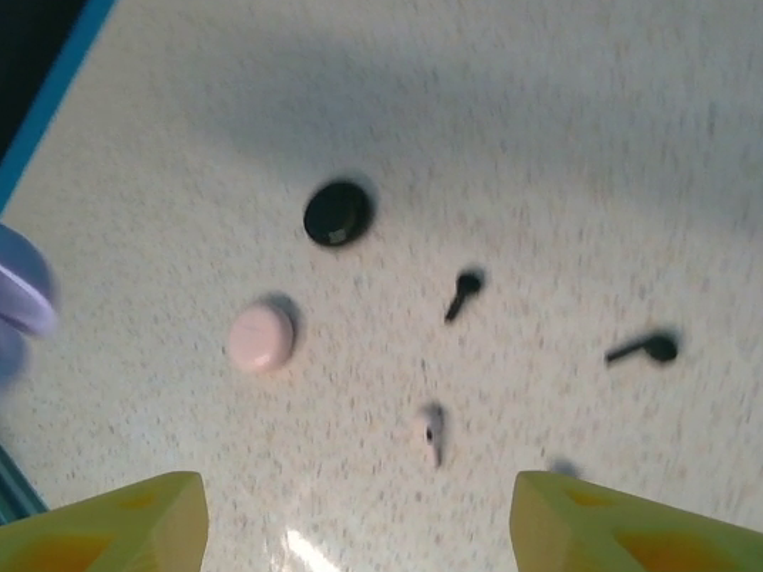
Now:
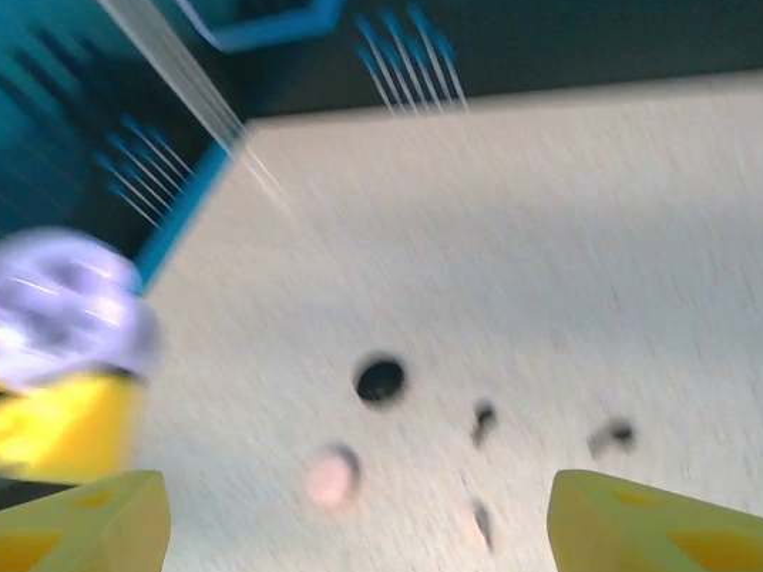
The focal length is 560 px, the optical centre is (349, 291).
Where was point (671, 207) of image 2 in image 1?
out of view
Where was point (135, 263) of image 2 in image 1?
[77, 15]
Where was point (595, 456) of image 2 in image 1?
[612, 367]
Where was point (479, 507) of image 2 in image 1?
[435, 404]
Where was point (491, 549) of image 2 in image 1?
[441, 461]
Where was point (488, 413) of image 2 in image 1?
[475, 282]
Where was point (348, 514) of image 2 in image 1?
[278, 383]
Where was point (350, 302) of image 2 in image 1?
[321, 94]
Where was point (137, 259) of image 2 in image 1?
[79, 9]
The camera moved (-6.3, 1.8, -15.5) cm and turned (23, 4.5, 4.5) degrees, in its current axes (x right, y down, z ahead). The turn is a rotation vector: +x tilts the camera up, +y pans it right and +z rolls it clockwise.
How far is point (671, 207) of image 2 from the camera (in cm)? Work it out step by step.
Match in image 1: out of view, so can't triangulate
Depth ~ 50.1 cm
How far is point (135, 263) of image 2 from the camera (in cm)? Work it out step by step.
Match in image 1: (77, 15)
Lens distortion: small
With the camera's turn undone = (77, 15) rotated by (-23, -4.5, -4.5) degrees = (39, 275)
Disparity in x = 39 - 135 = -96 px
Pixels from centre = 39 - 349 = -310 px
Depth = (focal length * move right - pixels from centre * move ahead) / disparity = (560 * (-6.3) - (-310) * (-15.5)) / (-96) = (-3528 - 4805) / (-96) = -8333 / (-96) = 86.8 cm
